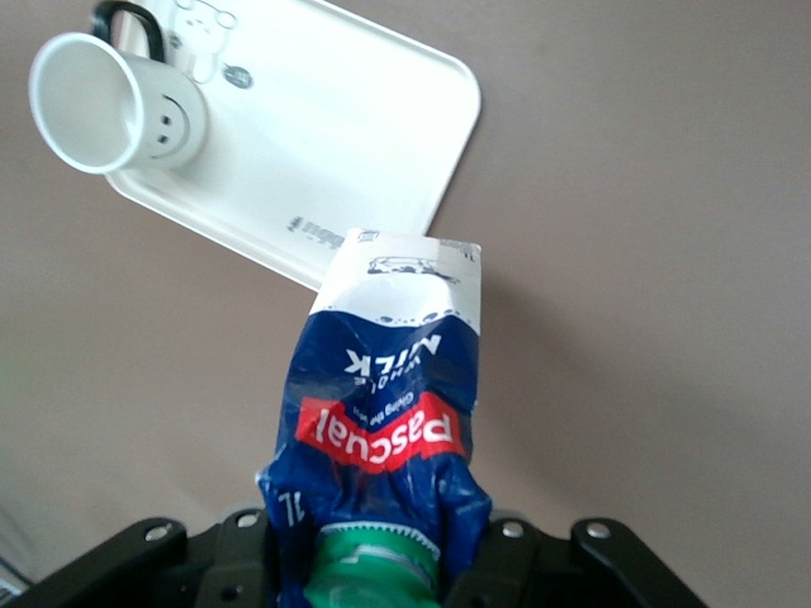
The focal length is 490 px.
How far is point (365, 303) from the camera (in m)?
0.159
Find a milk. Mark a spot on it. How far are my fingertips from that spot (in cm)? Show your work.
Where the fingertips would meet: at (376, 484), depth ≈ 16.4 cm
Milk: at (387, 394), depth ≈ 13.1 cm
Ahead = object depth − fingertip depth = 13.1 − 16.4 = -3.3 cm
Right of the fingertips ≈ 0.5 cm
Down from the fingertips ≈ -3.6 cm
Distance = √(ahead² + right² + down²) = √((-3.3)² + 0.5² + (-3.6)²) = 4.9 cm
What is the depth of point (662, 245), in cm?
38.0
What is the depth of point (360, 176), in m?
0.413
